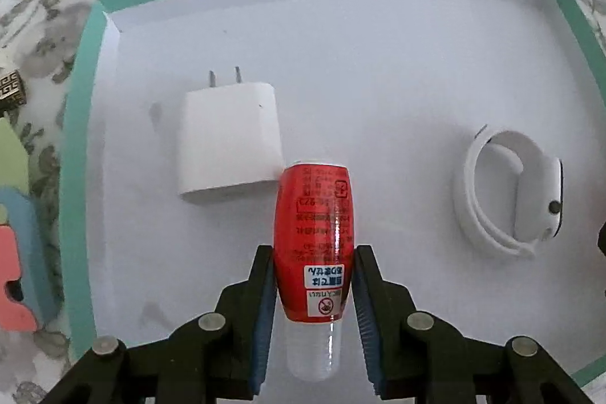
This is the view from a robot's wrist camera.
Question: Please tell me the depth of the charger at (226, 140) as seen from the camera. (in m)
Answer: About 0.129 m.

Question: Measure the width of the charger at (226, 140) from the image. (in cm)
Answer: About 4.0 cm.

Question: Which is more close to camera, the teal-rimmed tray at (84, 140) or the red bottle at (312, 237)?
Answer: The red bottle.

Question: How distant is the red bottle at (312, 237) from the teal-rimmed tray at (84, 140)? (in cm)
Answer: About 11.6 cm.

